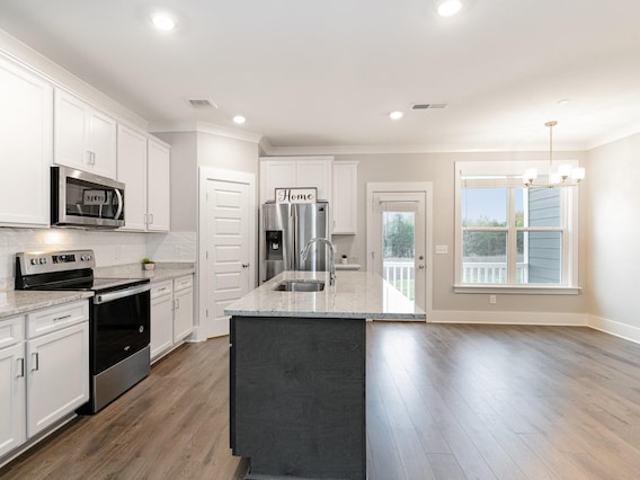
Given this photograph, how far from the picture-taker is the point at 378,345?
396 centimetres

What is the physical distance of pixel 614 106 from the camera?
3.76 m

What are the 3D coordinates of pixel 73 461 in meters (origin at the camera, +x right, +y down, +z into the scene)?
(-1.36, 1.23, 1.83)

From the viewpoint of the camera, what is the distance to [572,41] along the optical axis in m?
2.50

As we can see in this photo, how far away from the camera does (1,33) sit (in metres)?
2.24

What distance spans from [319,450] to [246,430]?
0.37 metres

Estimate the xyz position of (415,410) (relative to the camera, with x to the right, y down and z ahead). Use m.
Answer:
(0.68, 1.22, 2.47)

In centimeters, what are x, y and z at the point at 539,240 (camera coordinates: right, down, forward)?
(326, 1, 523)

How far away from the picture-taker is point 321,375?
1673 millimetres

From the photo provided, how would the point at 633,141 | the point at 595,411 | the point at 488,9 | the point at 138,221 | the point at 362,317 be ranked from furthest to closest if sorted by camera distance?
1. the point at 633,141
2. the point at 138,221
3. the point at 595,411
4. the point at 488,9
5. the point at 362,317

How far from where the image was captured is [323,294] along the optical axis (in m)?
2.03

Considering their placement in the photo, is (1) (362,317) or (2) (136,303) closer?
(1) (362,317)

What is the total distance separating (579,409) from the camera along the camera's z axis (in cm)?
255

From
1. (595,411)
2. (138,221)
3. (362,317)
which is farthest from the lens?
(138,221)

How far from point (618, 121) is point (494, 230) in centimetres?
188

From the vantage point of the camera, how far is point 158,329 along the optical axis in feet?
10.4

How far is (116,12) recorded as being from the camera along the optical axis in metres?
2.08

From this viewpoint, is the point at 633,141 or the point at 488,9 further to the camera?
the point at 633,141

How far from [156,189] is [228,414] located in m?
2.57

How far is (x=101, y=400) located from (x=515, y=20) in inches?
150

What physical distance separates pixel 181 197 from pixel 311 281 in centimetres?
230

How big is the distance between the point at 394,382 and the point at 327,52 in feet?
8.94

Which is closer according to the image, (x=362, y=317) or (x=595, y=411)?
(x=362, y=317)
